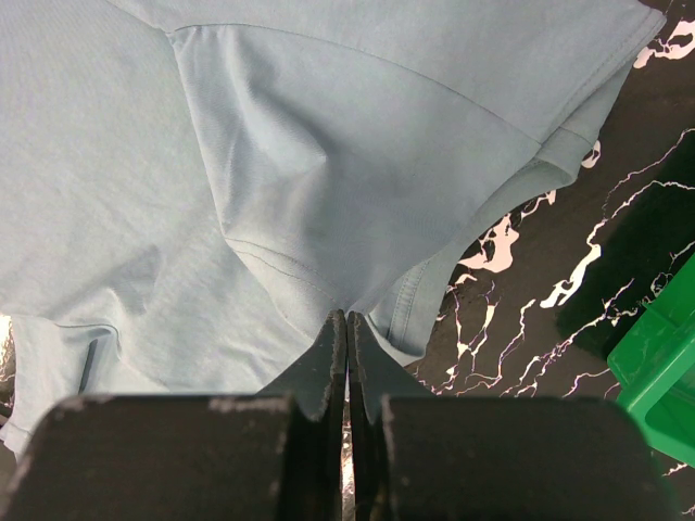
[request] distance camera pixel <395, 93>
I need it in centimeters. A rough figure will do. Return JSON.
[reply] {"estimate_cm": 24}
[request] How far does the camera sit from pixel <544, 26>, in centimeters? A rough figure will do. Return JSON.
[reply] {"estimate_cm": 22}
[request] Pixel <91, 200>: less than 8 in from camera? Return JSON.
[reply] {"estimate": false}
